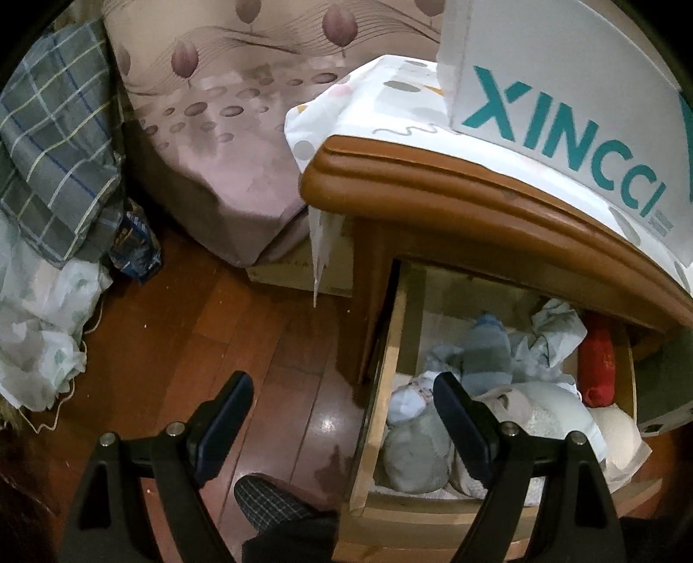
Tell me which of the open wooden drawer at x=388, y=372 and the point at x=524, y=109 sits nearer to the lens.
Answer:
The point at x=524, y=109
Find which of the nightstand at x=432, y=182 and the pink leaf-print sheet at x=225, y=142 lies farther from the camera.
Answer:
The pink leaf-print sheet
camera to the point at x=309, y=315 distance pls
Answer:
~24.1 in
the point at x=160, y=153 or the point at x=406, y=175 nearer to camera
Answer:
The point at x=406, y=175
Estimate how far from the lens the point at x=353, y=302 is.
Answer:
~10.0 in
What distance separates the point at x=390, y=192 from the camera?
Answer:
~4.1 in
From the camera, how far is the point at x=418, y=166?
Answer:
~3.9 in
